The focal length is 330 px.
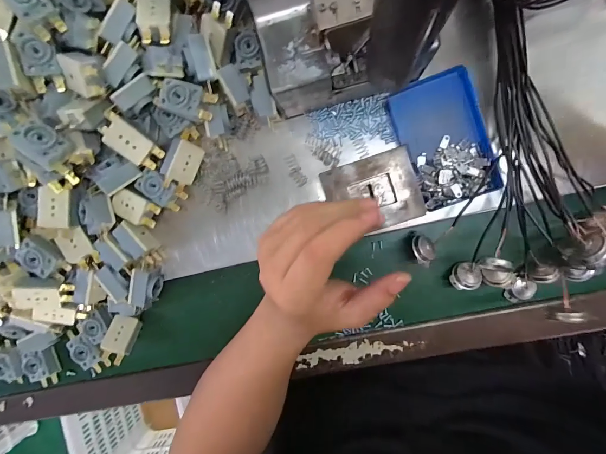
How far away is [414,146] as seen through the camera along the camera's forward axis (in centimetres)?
30.4

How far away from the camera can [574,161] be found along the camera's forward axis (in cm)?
33.3

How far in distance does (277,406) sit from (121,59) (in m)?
0.344

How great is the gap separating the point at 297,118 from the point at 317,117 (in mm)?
20

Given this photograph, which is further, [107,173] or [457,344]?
[457,344]

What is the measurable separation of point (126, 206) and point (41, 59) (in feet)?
0.438

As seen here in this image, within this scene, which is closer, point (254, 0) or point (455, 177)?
point (254, 0)

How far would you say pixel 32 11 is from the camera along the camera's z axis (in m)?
0.253

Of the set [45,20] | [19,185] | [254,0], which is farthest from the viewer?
[19,185]

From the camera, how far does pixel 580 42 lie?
29.9 centimetres

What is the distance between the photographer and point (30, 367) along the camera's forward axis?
38.3 cm

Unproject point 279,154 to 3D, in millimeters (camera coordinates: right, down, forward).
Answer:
(-22, -71, 318)

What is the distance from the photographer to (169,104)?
0.281 meters

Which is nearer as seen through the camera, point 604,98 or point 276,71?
point 276,71

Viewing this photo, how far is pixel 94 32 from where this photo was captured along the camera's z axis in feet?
0.895

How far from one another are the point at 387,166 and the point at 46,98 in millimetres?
301

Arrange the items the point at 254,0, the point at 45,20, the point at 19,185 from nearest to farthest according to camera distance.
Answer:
1. the point at 254,0
2. the point at 45,20
3. the point at 19,185

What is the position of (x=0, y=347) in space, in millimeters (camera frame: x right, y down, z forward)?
(-362, 144, 393)

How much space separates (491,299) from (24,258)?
1.502 ft

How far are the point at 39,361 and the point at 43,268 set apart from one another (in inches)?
5.90

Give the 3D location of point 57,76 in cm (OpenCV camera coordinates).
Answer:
(-20.9, -12.9, 27.9)

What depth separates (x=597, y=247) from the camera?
0.241 meters

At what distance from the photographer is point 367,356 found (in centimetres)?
35.0
